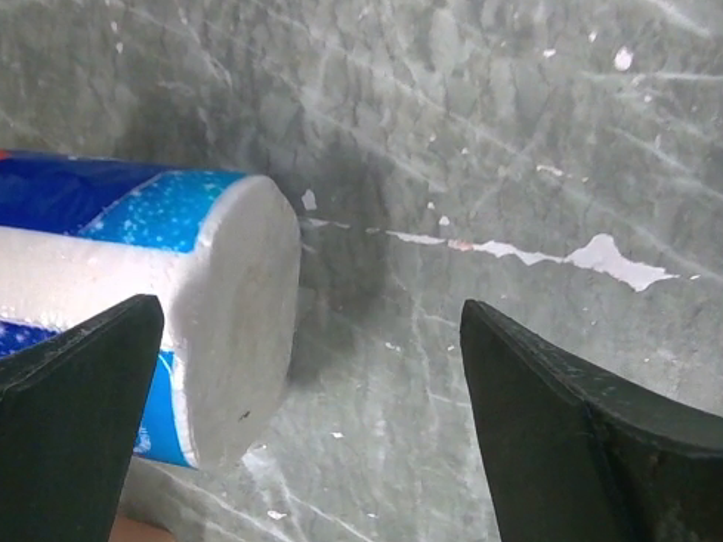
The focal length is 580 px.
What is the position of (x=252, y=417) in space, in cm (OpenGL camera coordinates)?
(-4.0, -5.4, -21.2)

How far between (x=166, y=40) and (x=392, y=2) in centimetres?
10.8

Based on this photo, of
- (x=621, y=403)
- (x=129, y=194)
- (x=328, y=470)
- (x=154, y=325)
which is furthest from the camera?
(x=328, y=470)

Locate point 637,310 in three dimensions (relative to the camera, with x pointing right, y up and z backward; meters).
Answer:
(0.111, -0.016, -0.238)

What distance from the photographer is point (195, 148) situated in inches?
10.42

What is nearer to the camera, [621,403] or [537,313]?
[621,403]

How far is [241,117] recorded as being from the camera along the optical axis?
0.260 metres

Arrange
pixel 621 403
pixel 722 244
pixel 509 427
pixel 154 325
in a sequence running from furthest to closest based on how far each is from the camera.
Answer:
1. pixel 722 244
2. pixel 154 325
3. pixel 509 427
4. pixel 621 403

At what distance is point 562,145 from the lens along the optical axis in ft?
0.785

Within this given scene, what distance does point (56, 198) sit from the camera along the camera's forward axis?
0.174 metres

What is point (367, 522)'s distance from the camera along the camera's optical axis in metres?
0.260

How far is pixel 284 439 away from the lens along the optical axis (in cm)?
26.4

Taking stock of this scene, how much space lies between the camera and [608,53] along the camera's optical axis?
235 millimetres

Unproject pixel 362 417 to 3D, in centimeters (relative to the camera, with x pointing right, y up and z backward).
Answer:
(0.0, -6.4, -25.8)

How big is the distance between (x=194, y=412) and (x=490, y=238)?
141 mm

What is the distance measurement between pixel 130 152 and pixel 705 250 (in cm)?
25.4

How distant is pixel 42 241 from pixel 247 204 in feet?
0.205

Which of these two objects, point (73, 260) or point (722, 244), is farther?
point (722, 244)

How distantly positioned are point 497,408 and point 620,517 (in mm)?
54

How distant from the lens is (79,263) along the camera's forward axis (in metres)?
0.165

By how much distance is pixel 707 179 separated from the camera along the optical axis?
0.231m

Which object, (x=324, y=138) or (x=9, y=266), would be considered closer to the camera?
(x=9, y=266)

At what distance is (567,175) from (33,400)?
0.690 ft
